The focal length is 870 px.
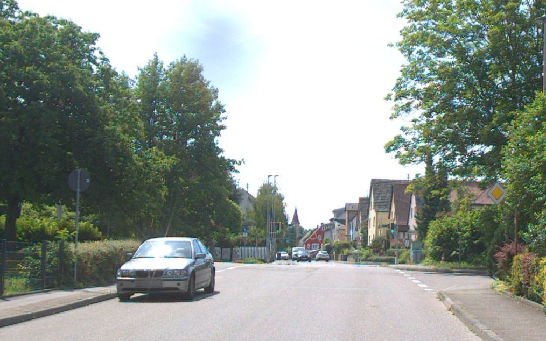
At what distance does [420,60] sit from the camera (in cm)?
4572

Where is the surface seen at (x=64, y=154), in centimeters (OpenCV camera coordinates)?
(-814, -56, 3555)

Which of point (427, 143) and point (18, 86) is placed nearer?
point (18, 86)

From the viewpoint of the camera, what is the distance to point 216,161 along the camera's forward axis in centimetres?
6642

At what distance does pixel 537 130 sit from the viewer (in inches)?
732

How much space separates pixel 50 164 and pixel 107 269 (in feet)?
26.8

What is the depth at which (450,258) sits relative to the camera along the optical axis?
51.0m

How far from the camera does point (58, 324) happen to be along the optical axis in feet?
50.1

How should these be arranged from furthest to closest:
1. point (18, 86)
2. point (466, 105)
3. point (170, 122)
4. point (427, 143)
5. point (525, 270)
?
point (170, 122)
point (427, 143)
point (466, 105)
point (18, 86)
point (525, 270)

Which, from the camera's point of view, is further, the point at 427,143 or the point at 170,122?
the point at 170,122

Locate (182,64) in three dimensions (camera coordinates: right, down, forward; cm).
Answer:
(-666, -751, 6678)

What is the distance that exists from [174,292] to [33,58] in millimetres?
15774

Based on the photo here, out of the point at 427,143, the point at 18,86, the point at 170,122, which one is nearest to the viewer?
the point at 18,86

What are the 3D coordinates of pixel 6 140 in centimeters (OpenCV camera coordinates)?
(-966, -100, 3323)

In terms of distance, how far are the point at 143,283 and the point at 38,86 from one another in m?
13.8

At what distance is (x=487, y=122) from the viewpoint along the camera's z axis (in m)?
41.1

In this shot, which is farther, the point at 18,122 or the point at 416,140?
the point at 416,140

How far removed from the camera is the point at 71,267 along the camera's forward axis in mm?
22965

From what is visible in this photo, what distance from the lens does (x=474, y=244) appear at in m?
49.3

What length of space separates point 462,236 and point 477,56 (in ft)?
37.5

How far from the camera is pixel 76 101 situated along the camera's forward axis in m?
34.0

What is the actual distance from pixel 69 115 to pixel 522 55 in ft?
68.5

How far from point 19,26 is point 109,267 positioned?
1141cm
